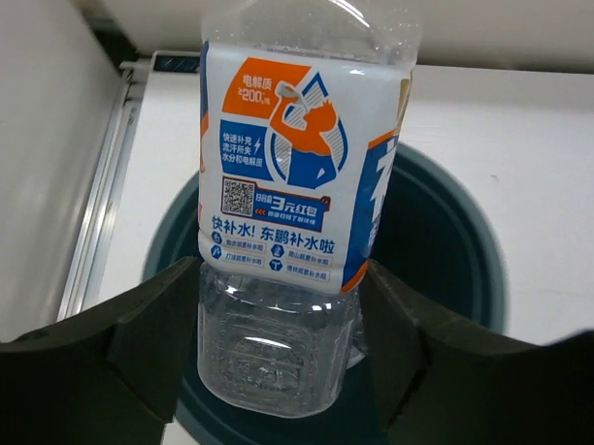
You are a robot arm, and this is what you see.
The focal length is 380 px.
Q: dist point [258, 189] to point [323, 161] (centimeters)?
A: 2.2
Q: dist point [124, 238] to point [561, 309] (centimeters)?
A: 56.3
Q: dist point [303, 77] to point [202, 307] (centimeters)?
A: 9.6
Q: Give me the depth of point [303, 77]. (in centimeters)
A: 10.5
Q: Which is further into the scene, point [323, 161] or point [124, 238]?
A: point [124, 238]
